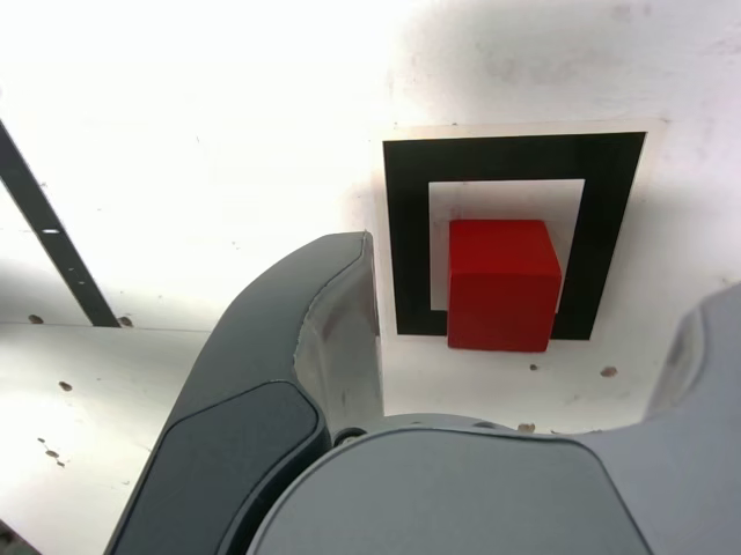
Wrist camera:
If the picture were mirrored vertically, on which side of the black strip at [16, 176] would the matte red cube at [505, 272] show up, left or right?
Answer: right
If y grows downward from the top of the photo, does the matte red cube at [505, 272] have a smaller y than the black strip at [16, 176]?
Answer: no
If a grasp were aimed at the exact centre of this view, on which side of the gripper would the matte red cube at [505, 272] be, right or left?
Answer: right
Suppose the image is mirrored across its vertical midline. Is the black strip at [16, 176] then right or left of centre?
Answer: right
